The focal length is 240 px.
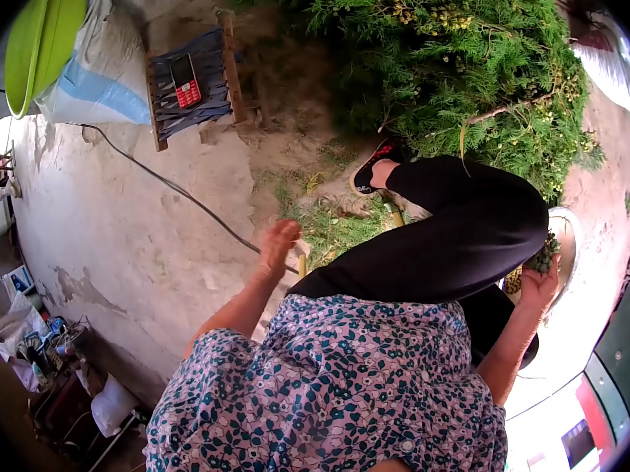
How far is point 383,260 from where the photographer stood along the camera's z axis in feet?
1.040

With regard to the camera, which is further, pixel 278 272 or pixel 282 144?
pixel 282 144

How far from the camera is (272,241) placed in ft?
1.440

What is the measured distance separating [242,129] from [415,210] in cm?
57.4

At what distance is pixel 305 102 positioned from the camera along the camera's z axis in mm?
614

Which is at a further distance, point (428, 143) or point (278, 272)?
point (428, 143)

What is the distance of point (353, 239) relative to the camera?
719 mm

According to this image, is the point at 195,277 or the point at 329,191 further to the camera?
the point at 195,277

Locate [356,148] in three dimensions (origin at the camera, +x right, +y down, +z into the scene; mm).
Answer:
(116, -245, 643)

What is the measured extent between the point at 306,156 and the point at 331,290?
48.8cm

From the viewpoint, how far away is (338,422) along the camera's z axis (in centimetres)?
14.2

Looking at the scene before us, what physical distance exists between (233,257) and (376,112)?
0.636 meters

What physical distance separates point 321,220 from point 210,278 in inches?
18.89

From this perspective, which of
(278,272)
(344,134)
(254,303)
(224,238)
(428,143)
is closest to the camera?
(254,303)

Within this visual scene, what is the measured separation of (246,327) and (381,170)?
16.55 inches

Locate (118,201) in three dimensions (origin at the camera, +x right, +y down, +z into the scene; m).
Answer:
(-0.850, -0.147, 0.784)

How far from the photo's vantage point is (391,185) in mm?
480

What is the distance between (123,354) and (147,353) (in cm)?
32.7

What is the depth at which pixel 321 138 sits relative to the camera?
2.136 feet

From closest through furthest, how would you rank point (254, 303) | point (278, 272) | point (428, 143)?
point (254, 303) < point (278, 272) < point (428, 143)

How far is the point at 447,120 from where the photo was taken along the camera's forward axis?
19.16 inches

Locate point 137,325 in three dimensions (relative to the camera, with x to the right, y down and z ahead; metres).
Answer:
(-1.013, 0.514, 1.038)

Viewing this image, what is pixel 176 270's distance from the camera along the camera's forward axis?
2.806 ft
